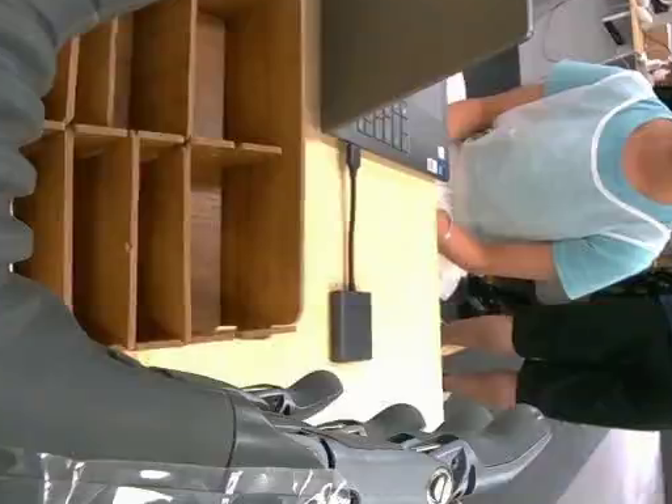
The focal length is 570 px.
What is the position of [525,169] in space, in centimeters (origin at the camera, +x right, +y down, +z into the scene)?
(36.3, -15.8, 104.7)

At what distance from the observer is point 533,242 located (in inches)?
42.01

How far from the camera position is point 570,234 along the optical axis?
40.10 inches

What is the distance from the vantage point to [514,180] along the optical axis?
3.491 ft

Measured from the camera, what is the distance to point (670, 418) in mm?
1369

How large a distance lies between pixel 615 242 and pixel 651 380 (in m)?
0.64

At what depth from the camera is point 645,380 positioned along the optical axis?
140.2 cm

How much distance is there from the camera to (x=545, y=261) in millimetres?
1043

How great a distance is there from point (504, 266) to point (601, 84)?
388mm

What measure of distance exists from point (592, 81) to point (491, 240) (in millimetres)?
364

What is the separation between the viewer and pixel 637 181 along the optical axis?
93.2 centimetres

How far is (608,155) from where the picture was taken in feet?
3.15

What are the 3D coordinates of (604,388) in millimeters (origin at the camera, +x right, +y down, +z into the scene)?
(743, 378, 1474)

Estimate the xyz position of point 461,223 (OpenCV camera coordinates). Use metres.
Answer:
(0.262, -0.059, 1.150)

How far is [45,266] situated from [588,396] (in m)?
1.53

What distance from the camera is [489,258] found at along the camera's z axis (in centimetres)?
109.1

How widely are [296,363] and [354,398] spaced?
3.90 inches

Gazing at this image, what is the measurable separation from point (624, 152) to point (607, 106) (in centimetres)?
9.8
